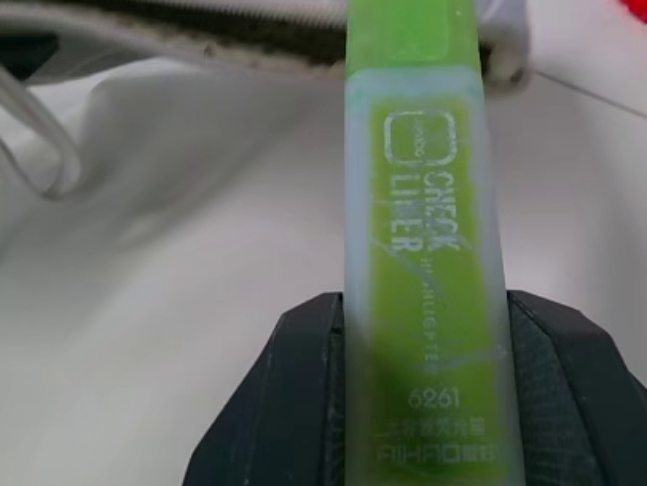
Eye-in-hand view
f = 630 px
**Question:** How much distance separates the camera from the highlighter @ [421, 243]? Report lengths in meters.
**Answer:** 0.090 m.

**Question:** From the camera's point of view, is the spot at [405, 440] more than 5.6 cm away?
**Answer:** Yes.

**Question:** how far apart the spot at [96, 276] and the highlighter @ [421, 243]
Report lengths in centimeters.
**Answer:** 17.2 cm.

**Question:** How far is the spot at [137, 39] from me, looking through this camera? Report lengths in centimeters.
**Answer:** 19.1 cm.

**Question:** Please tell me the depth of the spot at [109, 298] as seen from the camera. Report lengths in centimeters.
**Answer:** 22.5 cm.

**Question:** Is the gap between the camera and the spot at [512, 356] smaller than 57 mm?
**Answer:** No.

